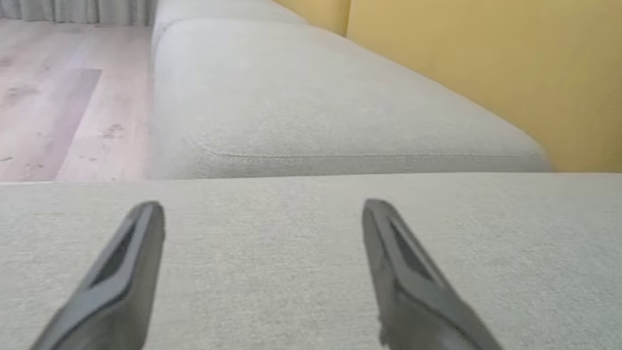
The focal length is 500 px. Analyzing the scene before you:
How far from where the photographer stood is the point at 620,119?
73.9cm

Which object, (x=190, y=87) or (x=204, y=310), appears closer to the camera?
(x=204, y=310)

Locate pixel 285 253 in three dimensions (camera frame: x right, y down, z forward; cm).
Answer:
(-1.7, 5.1, 32.8)

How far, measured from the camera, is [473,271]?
334mm

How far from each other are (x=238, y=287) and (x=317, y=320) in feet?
0.166

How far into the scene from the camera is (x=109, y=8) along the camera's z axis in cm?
333.9

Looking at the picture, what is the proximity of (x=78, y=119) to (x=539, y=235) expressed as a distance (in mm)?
1558

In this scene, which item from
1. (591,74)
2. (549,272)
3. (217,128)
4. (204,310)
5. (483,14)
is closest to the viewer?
(204,310)

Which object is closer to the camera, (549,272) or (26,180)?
(549,272)

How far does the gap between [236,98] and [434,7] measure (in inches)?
25.34

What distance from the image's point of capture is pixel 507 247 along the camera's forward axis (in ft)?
1.212

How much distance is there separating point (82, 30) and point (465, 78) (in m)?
2.780

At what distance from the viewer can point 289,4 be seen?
7.610 feet

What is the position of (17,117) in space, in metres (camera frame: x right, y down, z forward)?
(-0.967, -0.192, 1.559)

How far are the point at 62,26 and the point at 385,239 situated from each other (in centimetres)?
358.9

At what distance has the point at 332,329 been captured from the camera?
267 mm

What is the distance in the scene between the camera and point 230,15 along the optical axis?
1624mm

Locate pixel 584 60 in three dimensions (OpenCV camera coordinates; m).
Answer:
(0.405, -0.170, 0.780)

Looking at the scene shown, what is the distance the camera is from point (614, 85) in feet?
2.423

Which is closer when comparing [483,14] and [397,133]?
[397,133]

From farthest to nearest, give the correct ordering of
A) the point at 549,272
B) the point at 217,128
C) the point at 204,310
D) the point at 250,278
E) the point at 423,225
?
the point at 217,128 → the point at 423,225 → the point at 549,272 → the point at 250,278 → the point at 204,310

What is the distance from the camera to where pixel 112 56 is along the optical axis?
2.471 meters

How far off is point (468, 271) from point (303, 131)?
0.372m
